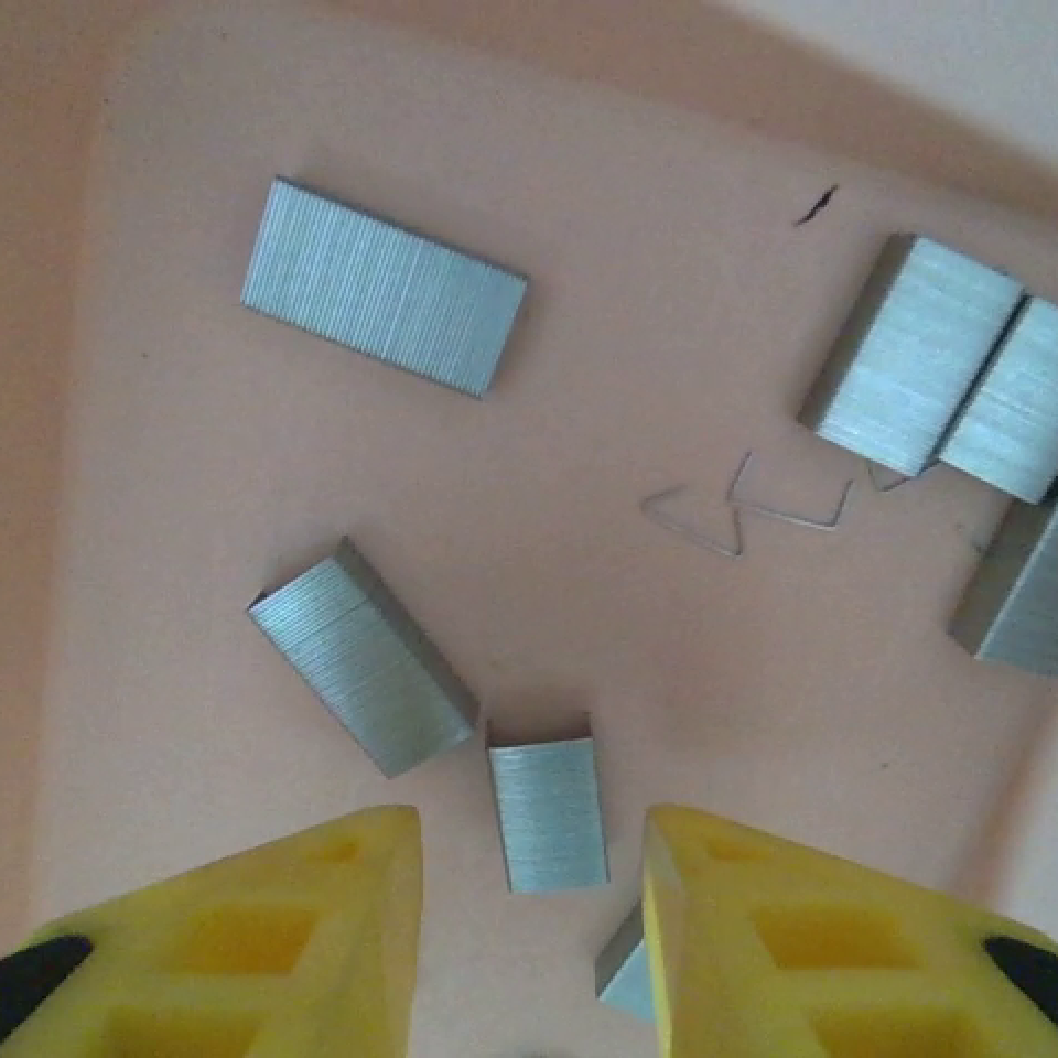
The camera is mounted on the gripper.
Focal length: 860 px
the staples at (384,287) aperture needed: 12 millimetres.
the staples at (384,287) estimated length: 26 millimetres.
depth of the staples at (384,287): 82 millimetres.
